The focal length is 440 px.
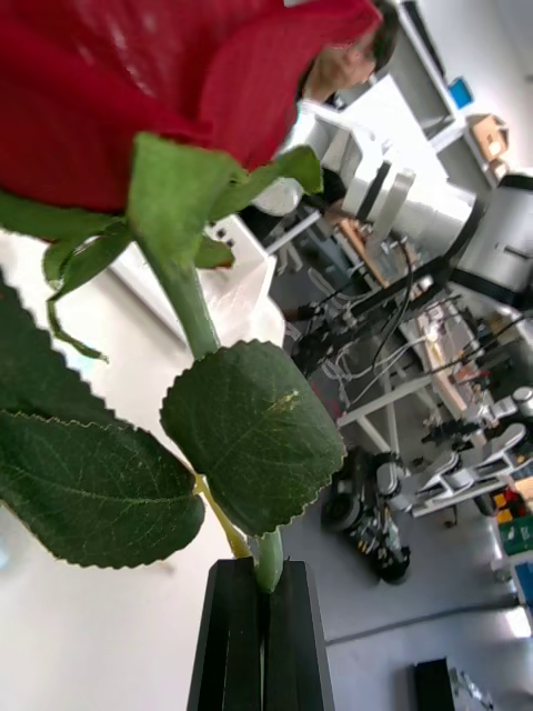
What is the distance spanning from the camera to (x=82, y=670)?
33.8cm

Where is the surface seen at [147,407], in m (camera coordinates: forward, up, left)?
(0.538, -0.064, 0.144)

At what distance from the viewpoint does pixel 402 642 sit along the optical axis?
216.7 centimetres

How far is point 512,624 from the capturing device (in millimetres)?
3680

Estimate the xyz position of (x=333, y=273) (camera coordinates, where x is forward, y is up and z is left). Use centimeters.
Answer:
(454.3, 85.4, -72.5)

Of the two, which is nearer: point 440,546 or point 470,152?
point 440,546

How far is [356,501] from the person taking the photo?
2.166m

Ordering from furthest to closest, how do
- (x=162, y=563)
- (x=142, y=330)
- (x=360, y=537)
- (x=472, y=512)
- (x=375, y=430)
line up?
(x=472, y=512) > (x=375, y=430) > (x=360, y=537) > (x=142, y=330) > (x=162, y=563)

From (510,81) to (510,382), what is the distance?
3.483 m

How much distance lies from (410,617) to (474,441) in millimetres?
1036

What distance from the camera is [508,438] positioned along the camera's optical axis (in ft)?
6.646

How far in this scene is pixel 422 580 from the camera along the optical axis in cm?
272.4

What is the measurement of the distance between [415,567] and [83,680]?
9.333 ft

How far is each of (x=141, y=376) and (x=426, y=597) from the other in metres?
2.800

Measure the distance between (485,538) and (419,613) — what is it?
2.376 metres

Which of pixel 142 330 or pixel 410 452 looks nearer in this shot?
pixel 142 330

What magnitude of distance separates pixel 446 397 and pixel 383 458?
0.545 metres

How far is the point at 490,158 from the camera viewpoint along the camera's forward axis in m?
4.537

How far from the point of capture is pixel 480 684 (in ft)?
8.606

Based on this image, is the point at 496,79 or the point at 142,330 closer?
the point at 142,330

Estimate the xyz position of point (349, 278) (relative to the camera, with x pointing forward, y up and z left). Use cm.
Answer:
(455.7, 81.0, -88.9)

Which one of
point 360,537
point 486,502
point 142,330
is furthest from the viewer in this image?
point 486,502

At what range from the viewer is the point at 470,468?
212.0cm
